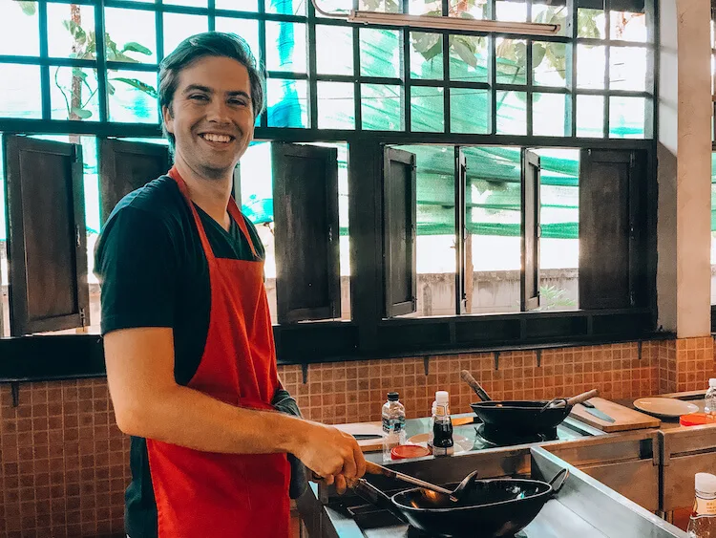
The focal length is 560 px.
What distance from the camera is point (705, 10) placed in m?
3.93

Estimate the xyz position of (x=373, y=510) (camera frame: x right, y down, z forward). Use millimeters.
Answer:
(45, 689, 1593)

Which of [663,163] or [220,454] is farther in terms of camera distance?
[663,163]

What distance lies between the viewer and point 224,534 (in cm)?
118

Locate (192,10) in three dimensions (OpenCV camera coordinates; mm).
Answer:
(-995, -1554, 3354)

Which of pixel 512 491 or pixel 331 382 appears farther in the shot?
pixel 331 382

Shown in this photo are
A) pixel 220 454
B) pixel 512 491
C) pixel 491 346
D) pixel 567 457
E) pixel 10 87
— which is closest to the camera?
pixel 220 454

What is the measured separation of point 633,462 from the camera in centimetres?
235

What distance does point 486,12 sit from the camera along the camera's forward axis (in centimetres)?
380

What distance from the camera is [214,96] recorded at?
1264 mm

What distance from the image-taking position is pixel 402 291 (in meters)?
3.71

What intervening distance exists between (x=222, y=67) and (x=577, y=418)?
2.13 m

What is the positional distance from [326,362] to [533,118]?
7.26 ft

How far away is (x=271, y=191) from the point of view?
3367 mm

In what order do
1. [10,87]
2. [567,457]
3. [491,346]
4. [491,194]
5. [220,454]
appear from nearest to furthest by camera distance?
[220,454] < [567,457] < [10,87] < [491,346] < [491,194]

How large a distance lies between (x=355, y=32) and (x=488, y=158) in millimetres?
1771

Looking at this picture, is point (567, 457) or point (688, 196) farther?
point (688, 196)

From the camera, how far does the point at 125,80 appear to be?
3264 mm

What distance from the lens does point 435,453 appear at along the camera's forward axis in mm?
1900

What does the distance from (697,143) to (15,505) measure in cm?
487

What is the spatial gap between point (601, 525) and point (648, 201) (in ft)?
10.7

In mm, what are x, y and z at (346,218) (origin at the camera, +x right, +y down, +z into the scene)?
(-78, -329, 3635)

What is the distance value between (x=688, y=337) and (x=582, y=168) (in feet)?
4.67
